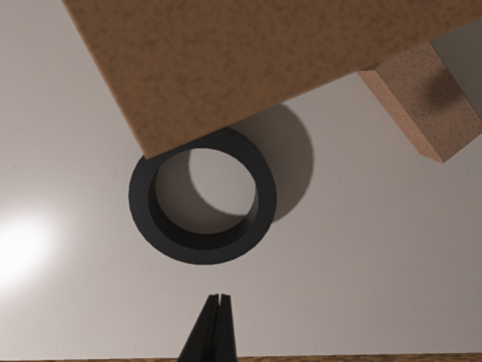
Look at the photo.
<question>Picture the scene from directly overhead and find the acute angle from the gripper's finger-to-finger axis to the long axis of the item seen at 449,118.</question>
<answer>46°</answer>
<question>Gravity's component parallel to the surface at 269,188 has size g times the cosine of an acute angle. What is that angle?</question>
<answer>90°</answer>
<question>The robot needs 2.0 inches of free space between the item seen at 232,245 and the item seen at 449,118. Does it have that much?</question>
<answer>yes</answer>
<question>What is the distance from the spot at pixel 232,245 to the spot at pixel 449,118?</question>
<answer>6.6 inches</answer>
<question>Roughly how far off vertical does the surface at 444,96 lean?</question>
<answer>90°</answer>
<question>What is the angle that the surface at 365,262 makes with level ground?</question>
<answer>0°</answer>
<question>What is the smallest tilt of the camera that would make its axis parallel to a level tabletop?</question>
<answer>71°</answer>
